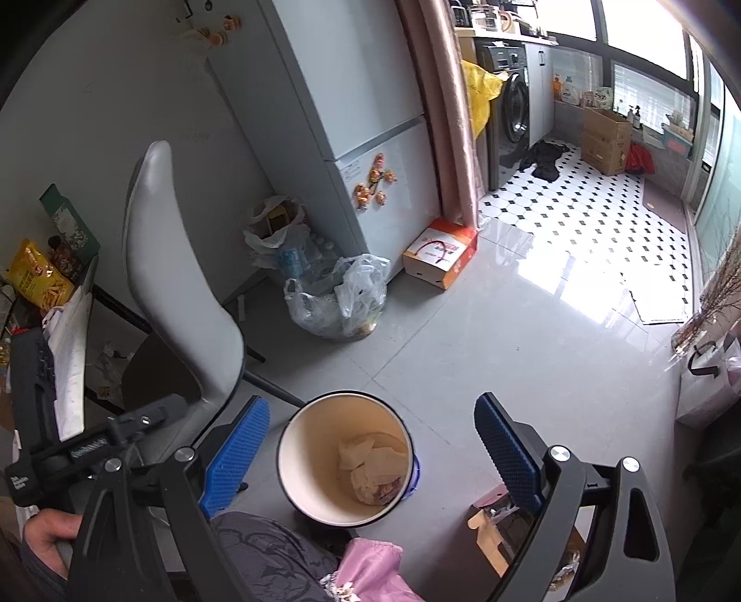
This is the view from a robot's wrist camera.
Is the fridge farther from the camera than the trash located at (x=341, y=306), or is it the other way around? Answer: the trash
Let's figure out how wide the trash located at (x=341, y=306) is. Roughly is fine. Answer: 35 cm
